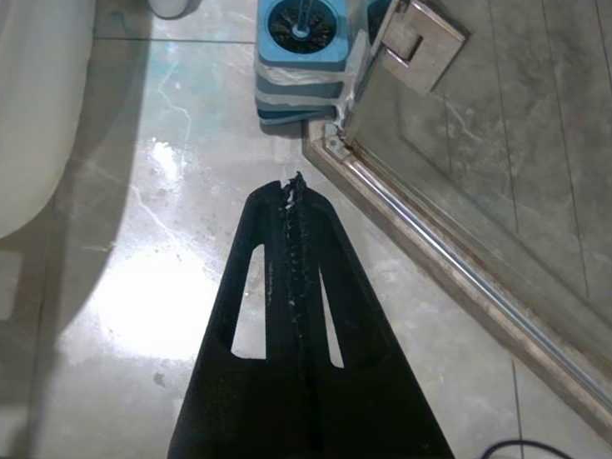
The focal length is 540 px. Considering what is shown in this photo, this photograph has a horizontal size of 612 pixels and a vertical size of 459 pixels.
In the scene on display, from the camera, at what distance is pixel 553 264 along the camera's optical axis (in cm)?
59.4

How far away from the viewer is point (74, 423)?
60.3 cm

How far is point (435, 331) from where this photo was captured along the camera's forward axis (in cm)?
70.5

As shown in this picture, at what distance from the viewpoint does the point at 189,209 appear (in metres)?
0.701

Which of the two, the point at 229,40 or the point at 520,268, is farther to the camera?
the point at 229,40

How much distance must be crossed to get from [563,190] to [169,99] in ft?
1.646

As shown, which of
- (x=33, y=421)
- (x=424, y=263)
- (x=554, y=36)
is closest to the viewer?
(x=554, y=36)

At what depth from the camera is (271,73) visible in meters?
0.604

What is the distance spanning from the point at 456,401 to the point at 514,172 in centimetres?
30.3

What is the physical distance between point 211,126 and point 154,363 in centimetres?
32.9

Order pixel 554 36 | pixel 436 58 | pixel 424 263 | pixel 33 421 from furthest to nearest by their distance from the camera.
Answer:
pixel 424 263
pixel 33 421
pixel 436 58
pixel 554 36

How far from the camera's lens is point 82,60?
731 millimetres

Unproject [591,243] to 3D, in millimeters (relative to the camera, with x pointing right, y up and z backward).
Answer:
(261, -13, -532)

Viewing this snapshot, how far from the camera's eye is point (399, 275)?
2.378ft

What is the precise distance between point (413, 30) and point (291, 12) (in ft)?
0.685

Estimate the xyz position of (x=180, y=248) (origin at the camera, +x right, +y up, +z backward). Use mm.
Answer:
(-165, -25, -684)

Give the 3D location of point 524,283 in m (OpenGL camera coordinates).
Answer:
(0.251, -0.064, -0.664)

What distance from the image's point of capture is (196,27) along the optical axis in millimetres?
775

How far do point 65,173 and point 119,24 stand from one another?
0.798 ft

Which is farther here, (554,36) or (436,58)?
(436,58)

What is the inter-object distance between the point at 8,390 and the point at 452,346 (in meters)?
0.551

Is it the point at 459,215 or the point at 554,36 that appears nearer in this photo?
the point at 554,36

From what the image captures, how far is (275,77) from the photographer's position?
0.610 metres
